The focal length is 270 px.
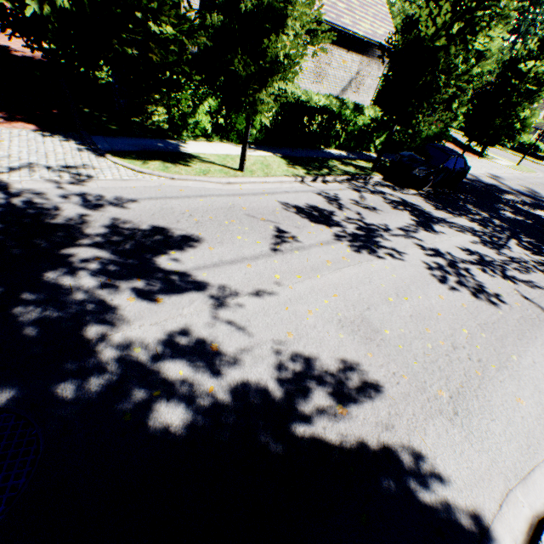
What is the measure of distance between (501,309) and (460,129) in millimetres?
49188

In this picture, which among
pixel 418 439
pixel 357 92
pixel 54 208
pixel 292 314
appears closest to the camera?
pixel 418 439

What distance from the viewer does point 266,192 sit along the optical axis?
8414 mm

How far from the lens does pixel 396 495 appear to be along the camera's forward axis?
9.96 ft

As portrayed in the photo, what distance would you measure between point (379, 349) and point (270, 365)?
1.97 m

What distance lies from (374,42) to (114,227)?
18.2 meters

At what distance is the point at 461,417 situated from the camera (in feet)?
13.0

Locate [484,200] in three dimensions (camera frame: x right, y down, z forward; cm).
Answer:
(1086, -368, 1393)

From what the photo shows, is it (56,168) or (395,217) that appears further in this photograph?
(395,217)

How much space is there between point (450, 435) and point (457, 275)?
4.72m

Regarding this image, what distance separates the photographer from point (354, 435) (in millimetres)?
3420

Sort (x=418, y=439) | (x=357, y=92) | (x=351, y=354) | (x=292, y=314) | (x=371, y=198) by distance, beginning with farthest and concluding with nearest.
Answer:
(x=357, y=92)
(x=371, y=198)
(x=292, y=314)
(x=351, y=354)
(x=418, y=439)

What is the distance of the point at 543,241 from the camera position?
1098cm

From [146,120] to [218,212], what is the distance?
6.54 meters

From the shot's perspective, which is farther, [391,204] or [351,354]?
[391,204]

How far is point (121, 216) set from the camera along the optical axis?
5.70 m

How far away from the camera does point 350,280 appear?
5883 millimetres

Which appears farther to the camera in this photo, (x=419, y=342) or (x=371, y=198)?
(x=371, y=198)

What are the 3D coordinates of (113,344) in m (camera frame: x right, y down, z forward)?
(-2.08, 0.95, 3.57)

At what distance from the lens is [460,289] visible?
6664 millimetres

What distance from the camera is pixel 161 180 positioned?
7.32 meters

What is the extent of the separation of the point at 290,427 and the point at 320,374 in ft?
2.98

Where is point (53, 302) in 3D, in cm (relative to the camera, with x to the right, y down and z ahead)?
(-308, 42, 383)
